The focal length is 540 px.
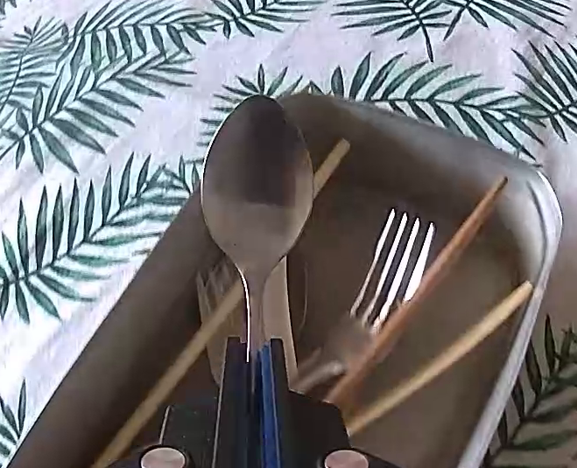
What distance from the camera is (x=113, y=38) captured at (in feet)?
1.102

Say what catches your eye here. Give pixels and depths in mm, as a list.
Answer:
- metal spoon (257, 195): 140 mm
- metal fork (386, 273): 194 mm
- rectangular metal tray (542, 236): 173 mm

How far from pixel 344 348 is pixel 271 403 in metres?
0.101

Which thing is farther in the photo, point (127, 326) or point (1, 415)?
point (1, 415)

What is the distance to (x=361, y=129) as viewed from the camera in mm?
206

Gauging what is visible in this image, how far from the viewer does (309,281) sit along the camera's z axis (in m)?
0.219

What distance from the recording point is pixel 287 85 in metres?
0.288

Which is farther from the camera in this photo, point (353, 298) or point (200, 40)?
point (200, 40)

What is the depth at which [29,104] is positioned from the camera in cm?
31.1

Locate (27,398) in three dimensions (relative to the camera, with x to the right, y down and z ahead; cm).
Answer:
(-11.2, 7.2, 20.7)

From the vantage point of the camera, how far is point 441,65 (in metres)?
0.285

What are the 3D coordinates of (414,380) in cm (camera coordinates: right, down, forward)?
(4.3, 5.0, 17.5)

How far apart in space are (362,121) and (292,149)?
6.9 centimetres

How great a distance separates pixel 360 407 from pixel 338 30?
22.3 centimetres

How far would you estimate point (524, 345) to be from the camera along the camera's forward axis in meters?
0.146

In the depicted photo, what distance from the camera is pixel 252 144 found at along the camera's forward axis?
0.464 ft

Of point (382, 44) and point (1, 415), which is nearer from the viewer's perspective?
point (1, 415)

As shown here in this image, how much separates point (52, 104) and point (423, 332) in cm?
25.4
